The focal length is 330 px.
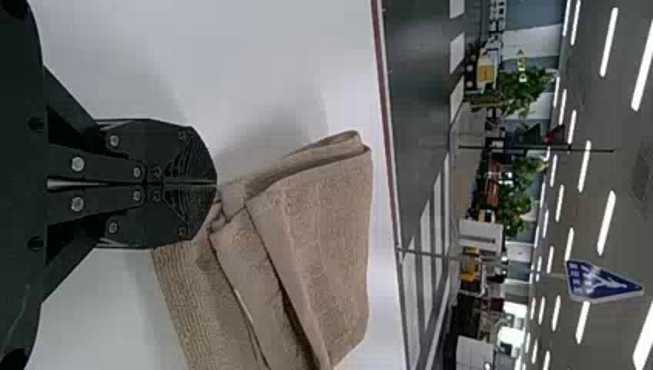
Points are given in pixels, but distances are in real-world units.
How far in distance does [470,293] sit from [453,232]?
2214 mm

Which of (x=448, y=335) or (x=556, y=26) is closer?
(x=448, y=335)

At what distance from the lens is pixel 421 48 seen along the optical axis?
13.462 ft

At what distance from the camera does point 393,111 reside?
325.2 cm

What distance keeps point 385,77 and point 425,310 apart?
4.032 m

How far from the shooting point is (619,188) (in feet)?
17.508

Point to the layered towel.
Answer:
(324,222)

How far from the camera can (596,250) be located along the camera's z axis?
622.1 centimetres

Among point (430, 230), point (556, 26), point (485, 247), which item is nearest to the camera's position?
point (430, 230)

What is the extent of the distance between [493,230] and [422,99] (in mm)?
4336

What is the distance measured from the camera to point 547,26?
1267.1 centimetres

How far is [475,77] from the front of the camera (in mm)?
8082

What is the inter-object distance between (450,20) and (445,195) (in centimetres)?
314.6

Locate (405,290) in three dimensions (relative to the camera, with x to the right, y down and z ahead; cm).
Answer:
(98.9, 133.7, 416.1)

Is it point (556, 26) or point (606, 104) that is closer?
point (606, 104)

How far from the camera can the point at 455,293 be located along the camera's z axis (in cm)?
844.5

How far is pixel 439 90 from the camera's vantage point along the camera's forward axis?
211.80 inches

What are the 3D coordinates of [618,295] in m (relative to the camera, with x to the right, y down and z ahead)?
(2.304, 0.882, 2.610)
